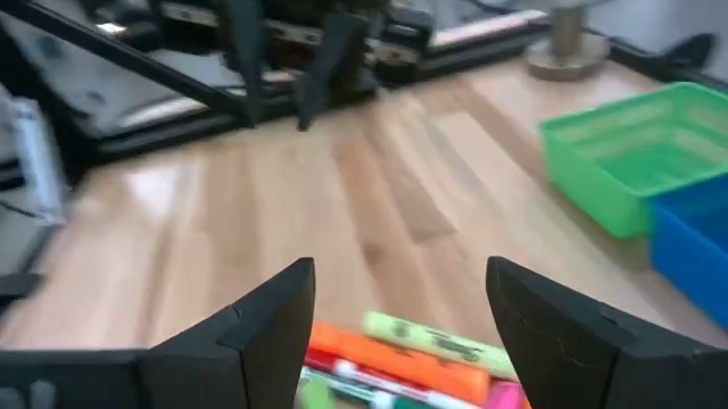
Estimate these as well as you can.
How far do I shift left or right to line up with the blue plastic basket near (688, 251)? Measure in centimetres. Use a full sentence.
Relative to the jaws, the side-to-side position of the blue plastic basket is 18.4 cm to the right.
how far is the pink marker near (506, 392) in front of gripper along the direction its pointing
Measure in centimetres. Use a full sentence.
Depth-wise, along the approach, the pink marker near (506, 392) lies in front of the fingers by 6.4 cm.
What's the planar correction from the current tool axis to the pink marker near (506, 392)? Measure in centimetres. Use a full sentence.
For a straight-on approach to the pink marker near (506, 392), shift the end effector 7.0 cm to the right and 11.8 cm down.
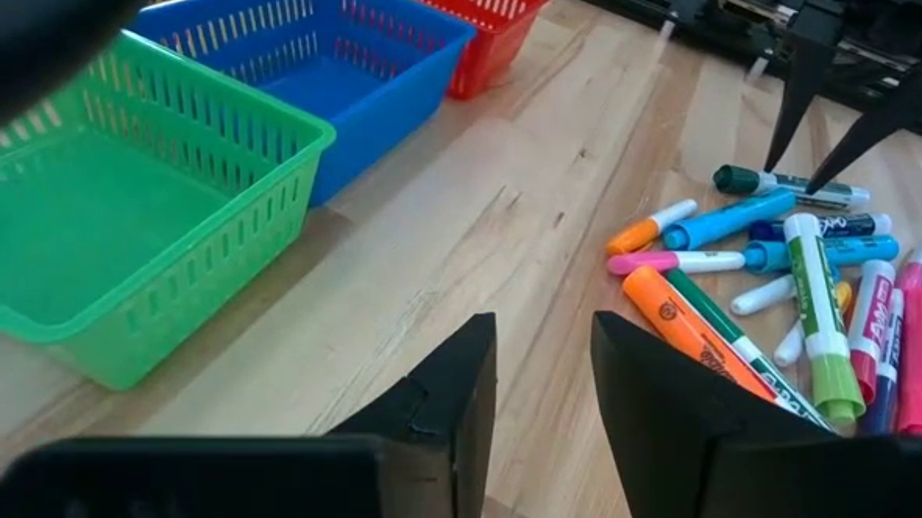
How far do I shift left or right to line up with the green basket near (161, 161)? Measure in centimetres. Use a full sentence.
Relative to the jaws, the side-to-side position of the green basket near (161, 161) is 16.6 cm to the left.
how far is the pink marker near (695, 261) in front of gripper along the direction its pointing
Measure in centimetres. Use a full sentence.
Depth-wise, along the approach, the pink marker near (695, 261) lies in front of the fingers by 15.5 cm.
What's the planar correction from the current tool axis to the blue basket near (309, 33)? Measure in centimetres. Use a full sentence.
For a straight-on approach to the blue basket near (309, 33), shift the end effector 13.5 cm to the left and 7.6 cm up.
